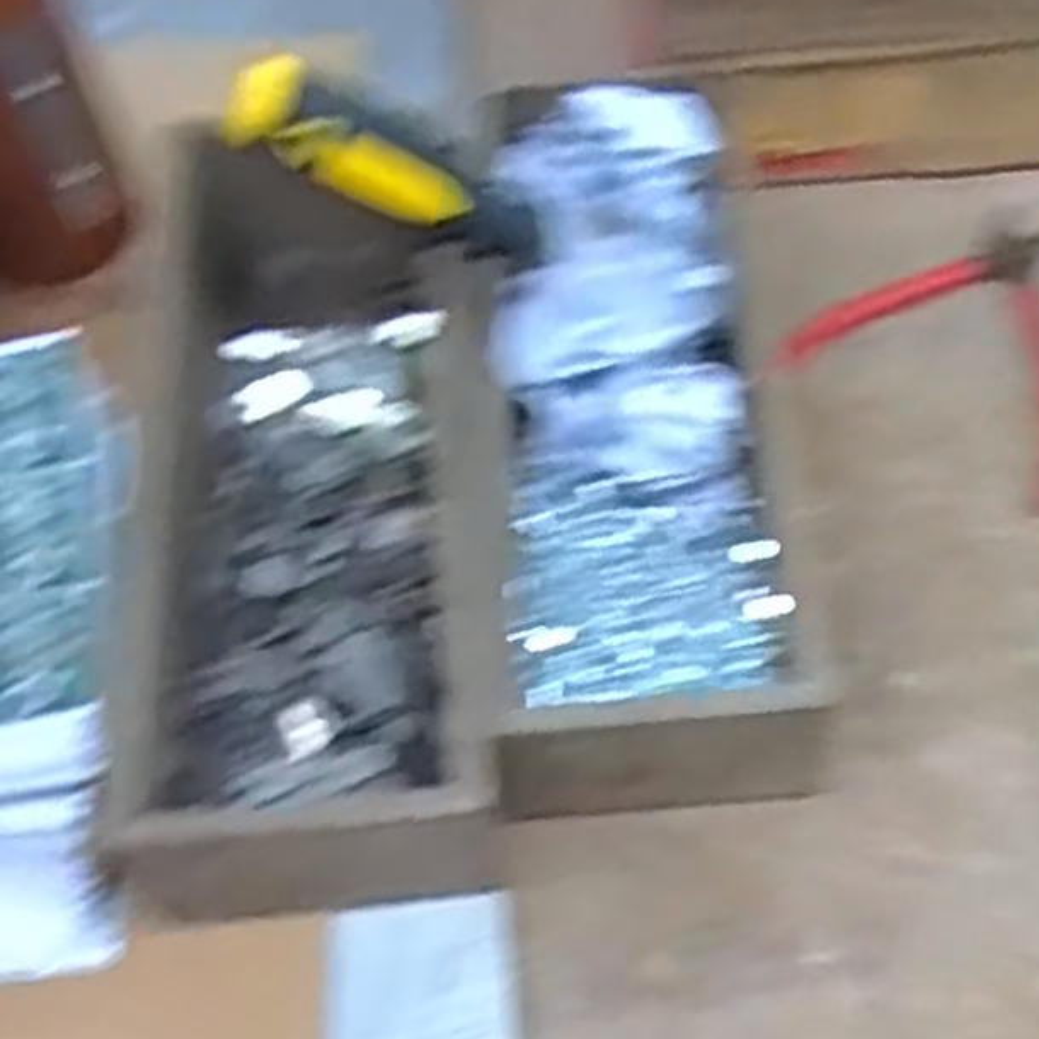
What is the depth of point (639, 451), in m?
0.43
